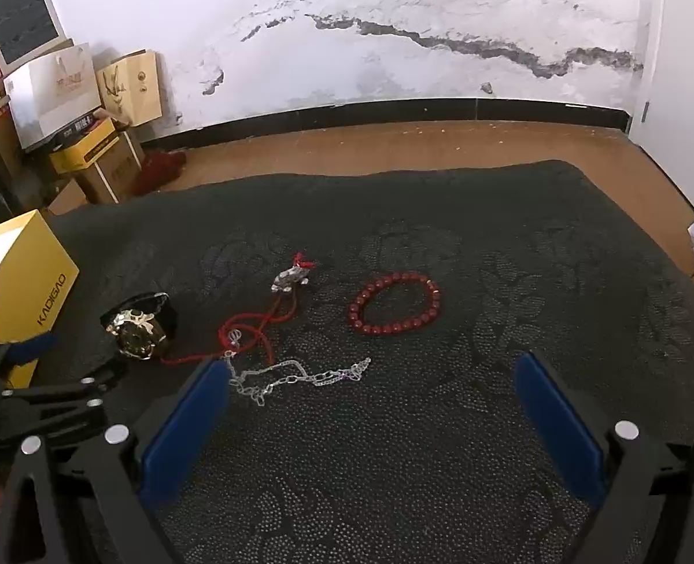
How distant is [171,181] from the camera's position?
140.6 centimetres

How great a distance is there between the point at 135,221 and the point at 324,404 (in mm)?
374

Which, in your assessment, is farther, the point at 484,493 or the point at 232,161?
the point at 232,161

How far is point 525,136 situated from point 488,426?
141.9cm

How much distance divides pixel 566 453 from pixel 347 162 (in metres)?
1.294

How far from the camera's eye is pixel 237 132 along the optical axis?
4.995 ft

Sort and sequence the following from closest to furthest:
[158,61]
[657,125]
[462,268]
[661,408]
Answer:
[661,408], [462,268], [657,125], [158,61]

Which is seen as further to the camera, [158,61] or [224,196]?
[158,61]

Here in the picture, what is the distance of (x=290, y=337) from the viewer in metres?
0.269

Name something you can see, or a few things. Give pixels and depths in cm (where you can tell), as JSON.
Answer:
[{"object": "counter", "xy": [430, 459], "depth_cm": 19.3}, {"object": "red cord", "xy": [251, 337]}, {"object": "bead bracelet", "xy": [394, 311]}, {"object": "silver chain", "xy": [291, 378]}]

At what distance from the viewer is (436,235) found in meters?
0.317

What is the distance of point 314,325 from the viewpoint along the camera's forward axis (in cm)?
27.3

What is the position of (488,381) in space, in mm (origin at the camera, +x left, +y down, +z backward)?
(-94, 69, -219)

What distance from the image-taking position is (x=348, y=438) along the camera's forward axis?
211 mm

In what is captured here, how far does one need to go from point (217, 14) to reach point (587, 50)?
5.255 feet

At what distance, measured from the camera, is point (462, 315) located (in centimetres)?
25.7

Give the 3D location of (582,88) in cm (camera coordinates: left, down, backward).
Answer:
(-105.0, -86.2, -115.0)

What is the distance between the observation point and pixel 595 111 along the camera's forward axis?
47.52 inches
